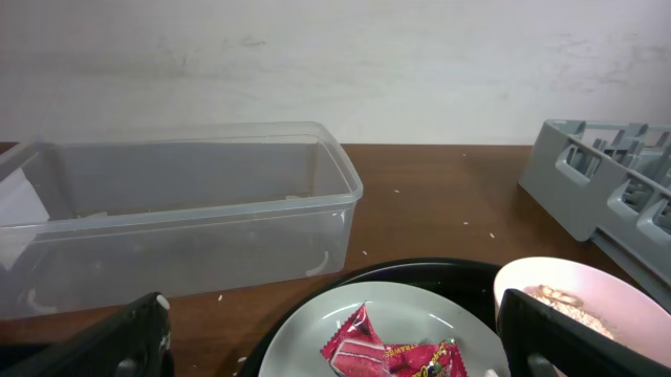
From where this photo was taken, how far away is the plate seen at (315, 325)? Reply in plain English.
I'd say 27.6 cm.

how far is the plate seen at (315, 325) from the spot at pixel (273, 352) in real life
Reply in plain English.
About 4.4 cm, straight-line.

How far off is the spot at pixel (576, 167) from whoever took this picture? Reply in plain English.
It's about 43.8 cm away.

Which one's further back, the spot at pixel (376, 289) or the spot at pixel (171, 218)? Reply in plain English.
The spot at pixel (376, 289) is more distant.

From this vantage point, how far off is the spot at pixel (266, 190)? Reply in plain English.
45.6 cm or so.

